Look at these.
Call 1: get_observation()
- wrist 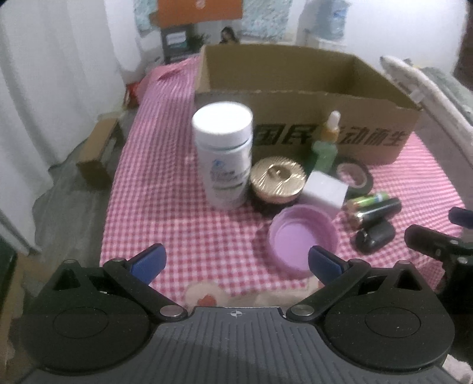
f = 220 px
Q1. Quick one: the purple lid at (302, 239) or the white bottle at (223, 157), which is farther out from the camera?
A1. the purple lid

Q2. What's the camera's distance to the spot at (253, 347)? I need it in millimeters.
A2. 46 millimeters

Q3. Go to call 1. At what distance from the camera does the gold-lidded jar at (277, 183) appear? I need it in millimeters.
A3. 210 millimeters

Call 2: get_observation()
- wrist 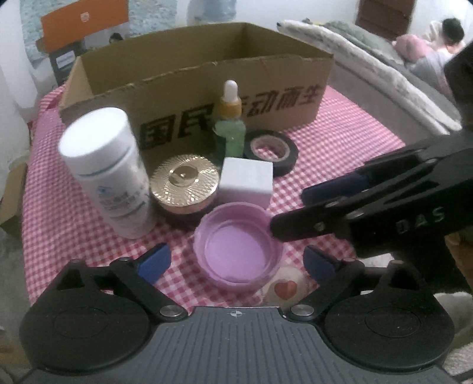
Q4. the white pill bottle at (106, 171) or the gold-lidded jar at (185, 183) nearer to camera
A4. the white pill bottle

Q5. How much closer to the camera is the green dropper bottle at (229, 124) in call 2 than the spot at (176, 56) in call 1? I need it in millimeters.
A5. 769 millimeters

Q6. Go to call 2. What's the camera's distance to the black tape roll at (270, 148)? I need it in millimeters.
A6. 255 millimeters

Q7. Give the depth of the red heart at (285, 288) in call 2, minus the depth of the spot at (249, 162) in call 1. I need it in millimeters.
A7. -45 millimeters

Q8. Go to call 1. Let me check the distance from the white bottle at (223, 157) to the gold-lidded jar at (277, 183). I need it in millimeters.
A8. 62 millimeters

